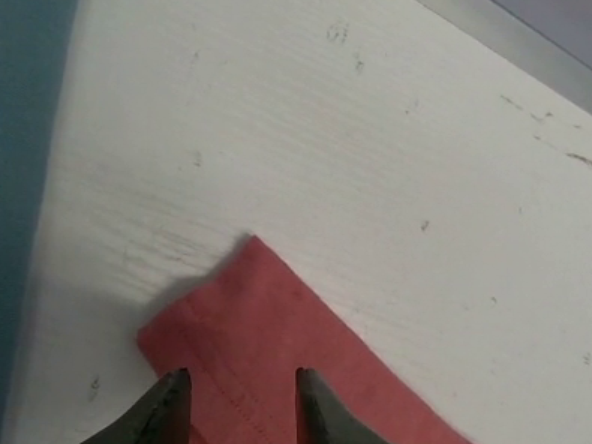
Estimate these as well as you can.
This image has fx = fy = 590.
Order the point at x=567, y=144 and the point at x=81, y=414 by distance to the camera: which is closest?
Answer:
The point at x=81, y=414 is nearer the lens.
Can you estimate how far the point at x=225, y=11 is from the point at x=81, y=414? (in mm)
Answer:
Looks like 130 mm.
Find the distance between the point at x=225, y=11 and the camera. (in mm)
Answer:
187 mm, roughly.
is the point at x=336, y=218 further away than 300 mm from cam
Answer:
No
